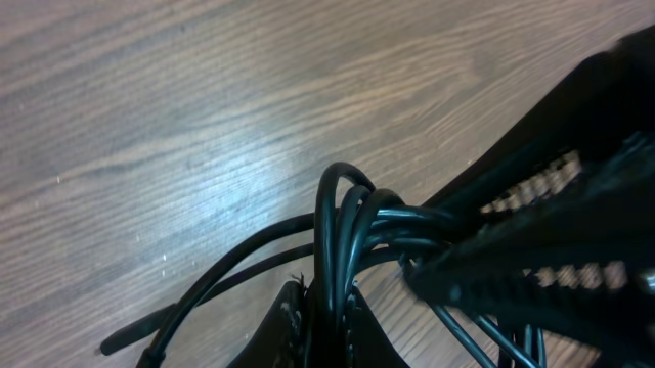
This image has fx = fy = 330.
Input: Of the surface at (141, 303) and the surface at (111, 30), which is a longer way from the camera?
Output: surface at (111, 30)
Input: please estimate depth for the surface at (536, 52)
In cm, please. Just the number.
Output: 41.1
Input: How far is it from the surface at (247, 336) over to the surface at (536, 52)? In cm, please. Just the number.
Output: 45.4
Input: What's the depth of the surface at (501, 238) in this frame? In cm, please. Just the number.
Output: 8.5
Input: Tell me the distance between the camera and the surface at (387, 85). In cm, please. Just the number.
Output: 32.8
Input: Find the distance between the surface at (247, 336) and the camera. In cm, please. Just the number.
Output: 23.5
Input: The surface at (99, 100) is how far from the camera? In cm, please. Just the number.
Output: 24.6
